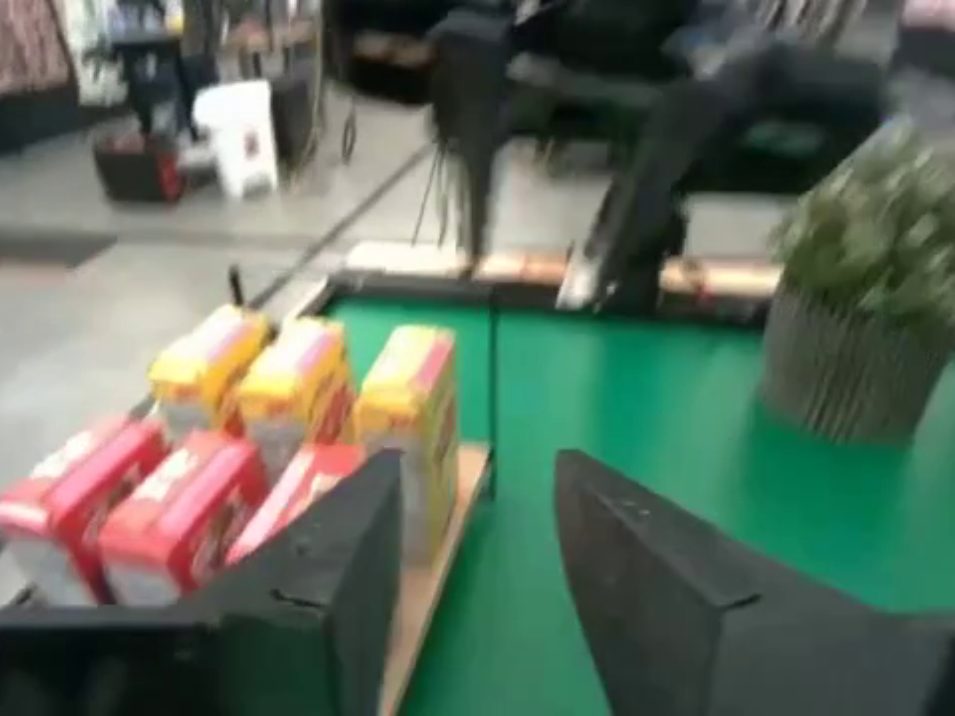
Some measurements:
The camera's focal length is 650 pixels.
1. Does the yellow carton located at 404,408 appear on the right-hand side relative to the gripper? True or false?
false
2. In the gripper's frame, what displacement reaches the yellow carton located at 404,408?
left 0.8 in, down 3.2 in, forward 8.3 in
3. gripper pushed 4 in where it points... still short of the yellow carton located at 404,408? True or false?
true
